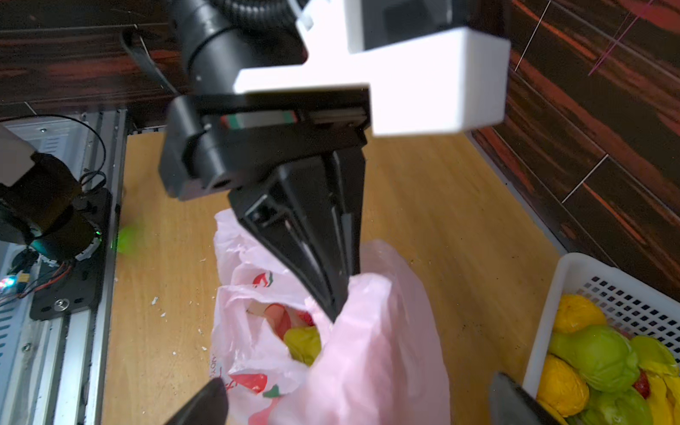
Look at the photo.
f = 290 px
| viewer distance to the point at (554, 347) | 33.4 cm |
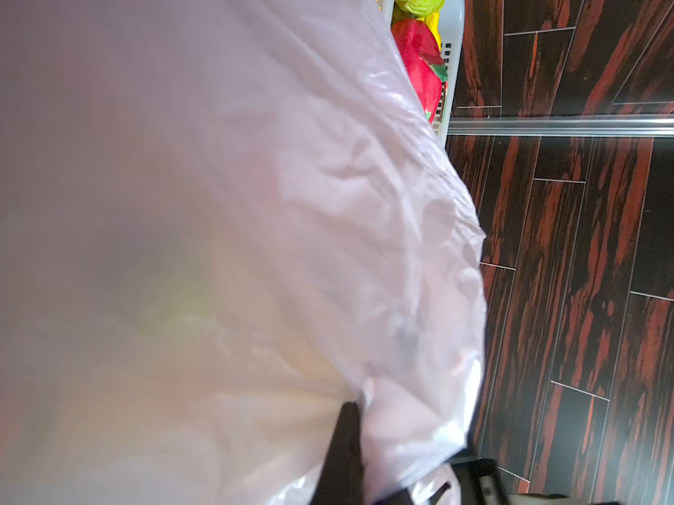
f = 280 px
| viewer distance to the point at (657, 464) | 51.3 cm |
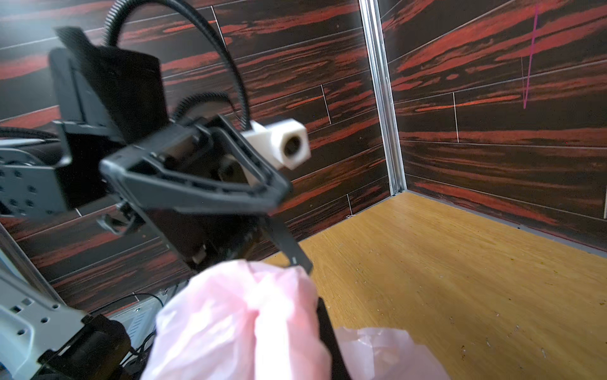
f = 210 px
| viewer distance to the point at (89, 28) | 45.3 cm |
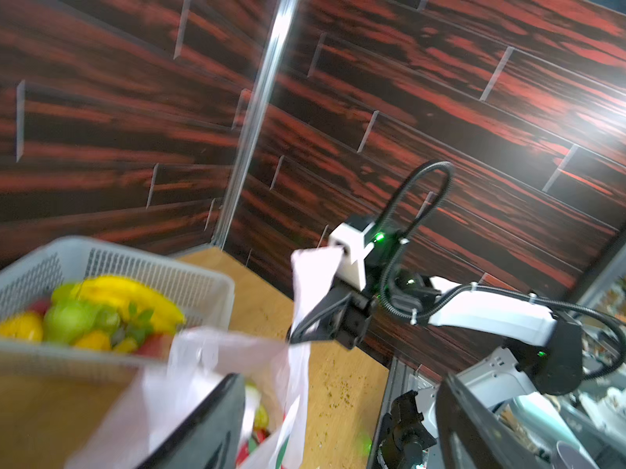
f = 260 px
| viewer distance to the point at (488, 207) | 62.6 cm |
